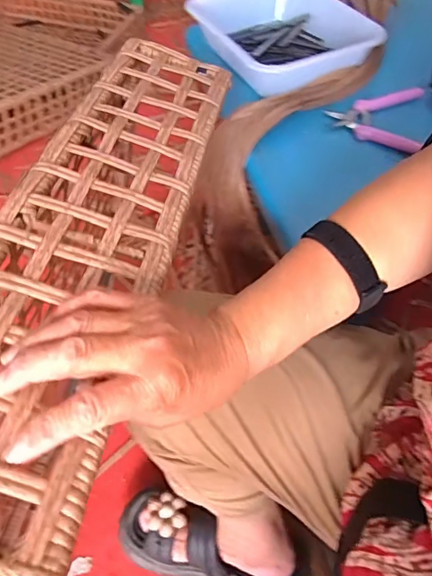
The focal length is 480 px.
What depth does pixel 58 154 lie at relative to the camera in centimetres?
41.1

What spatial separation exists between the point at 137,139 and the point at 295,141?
22.8cm

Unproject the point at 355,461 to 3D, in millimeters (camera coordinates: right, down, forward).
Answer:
(123, 147, 445)

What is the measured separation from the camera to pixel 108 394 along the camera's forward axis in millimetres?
281

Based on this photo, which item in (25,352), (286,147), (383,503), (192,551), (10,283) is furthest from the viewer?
(192,551)

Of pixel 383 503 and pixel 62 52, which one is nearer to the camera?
pixel 383 503

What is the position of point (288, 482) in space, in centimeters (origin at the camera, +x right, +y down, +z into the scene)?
(6.8, 17.2, 47.1)

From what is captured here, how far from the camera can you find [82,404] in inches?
10.86

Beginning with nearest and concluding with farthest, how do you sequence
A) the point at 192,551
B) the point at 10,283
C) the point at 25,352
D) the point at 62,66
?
the point at 25,352
the point at 10,283
the point at 192,551
the point at 62,66

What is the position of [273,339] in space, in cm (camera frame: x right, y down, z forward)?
(4.1, 3.3, 34.8)

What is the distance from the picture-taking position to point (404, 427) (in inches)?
16.05

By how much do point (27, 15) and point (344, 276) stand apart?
2.238m

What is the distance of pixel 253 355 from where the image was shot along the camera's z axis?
345 millimetres

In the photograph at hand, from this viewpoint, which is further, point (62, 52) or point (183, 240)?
point (62, 52)

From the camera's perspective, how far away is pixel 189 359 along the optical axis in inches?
12.01

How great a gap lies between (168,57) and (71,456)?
0.459 metres

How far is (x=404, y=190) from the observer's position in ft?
1.167

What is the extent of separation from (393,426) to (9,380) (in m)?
0.303

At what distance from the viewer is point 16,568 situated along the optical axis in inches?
9.82

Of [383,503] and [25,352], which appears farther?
[383,503]

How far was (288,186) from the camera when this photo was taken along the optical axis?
0.574m

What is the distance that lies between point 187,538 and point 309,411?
39.4 cm

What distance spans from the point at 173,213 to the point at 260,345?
13.4 cm
